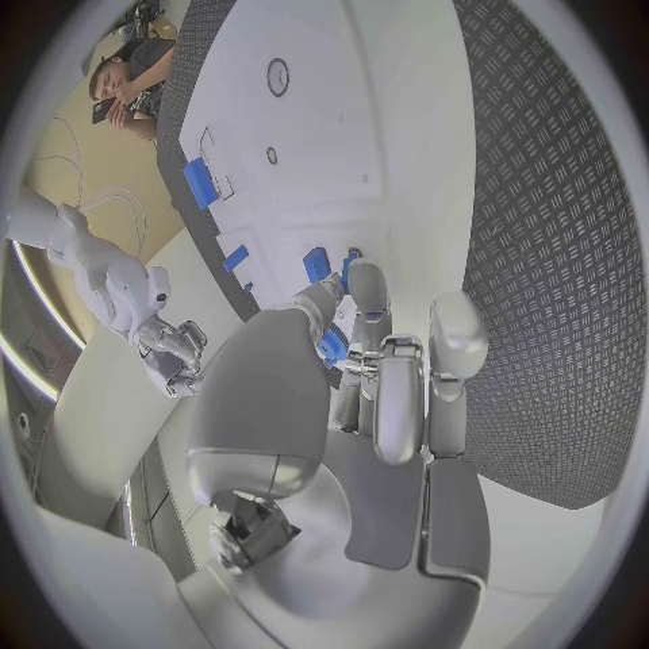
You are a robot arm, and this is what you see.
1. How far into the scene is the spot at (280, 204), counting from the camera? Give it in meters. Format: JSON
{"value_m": 0.152}
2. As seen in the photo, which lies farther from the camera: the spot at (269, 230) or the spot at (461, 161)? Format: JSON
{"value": "spot at (269, 230)"}
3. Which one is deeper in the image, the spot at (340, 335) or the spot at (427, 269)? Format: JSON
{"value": "spot at (340, 335)"}
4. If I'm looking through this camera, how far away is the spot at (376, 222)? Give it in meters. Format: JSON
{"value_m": 0.108}
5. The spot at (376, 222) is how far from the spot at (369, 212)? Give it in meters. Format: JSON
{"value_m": 0.006}
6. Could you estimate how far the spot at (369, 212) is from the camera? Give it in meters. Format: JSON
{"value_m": 0.107}
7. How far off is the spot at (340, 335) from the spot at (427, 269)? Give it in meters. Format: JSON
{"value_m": 0.138}
